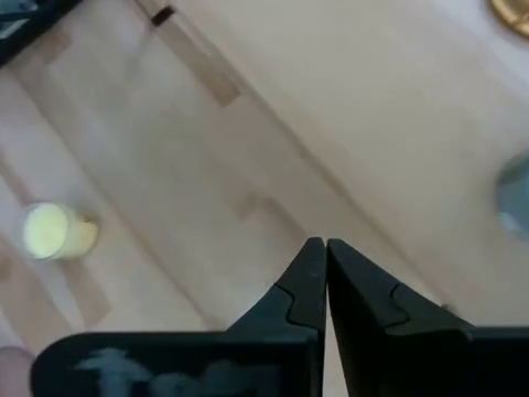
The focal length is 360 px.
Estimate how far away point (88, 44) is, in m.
0.38
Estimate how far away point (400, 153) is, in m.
0.18
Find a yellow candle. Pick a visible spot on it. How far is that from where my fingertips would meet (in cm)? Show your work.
Where the fingertips would meet: at (332, 257), depth ≈ 10.9 cm
Yellow candle: at (61, 233), depth ≈ 30.2 cm
Forward = object depth − fingertip depth = 30.2 − 10.9 = 19.3 cm
Right of the fingertips ≈ -21.1 cm
Down from the fingertips ≈ 1.3 cm
Distance = √(forward² + right² + down²) = √(19.3² + (-21.1)² + 1.3²) = 28.6 cm
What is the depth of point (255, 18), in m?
0.20
